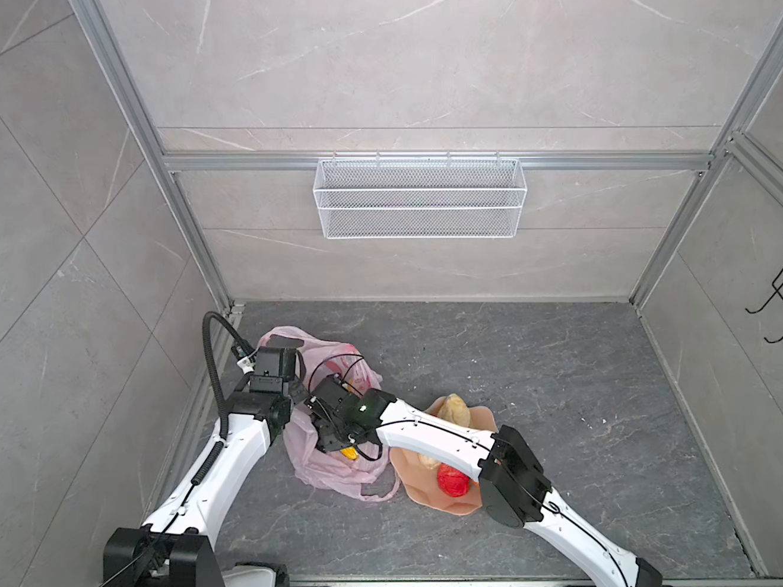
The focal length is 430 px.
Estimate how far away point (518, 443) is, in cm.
61.3
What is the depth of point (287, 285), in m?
1.232
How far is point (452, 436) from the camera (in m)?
0.626
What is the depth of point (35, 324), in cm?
64.4
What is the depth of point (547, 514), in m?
0.622
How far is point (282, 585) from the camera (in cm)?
66.6
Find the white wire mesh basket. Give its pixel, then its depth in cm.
(352, 204), 102.3 cm
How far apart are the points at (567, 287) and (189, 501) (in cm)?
109.4
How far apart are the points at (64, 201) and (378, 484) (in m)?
0.741
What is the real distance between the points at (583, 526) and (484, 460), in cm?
20.0
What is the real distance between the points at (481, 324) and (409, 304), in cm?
21.1
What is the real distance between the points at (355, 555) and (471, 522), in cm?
23.0
